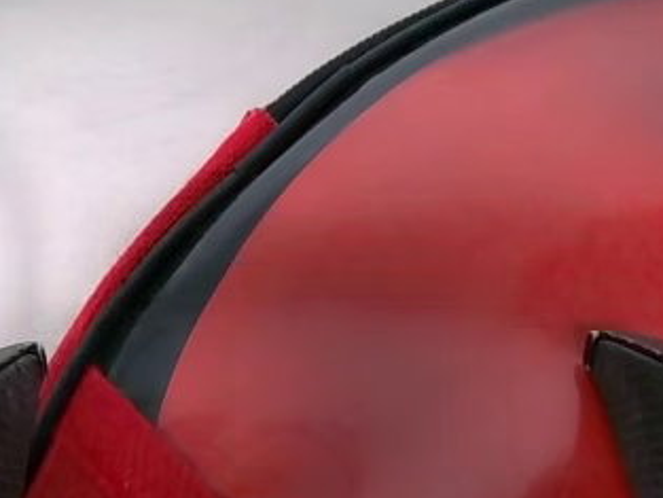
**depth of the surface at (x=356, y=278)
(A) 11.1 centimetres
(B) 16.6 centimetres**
(A)

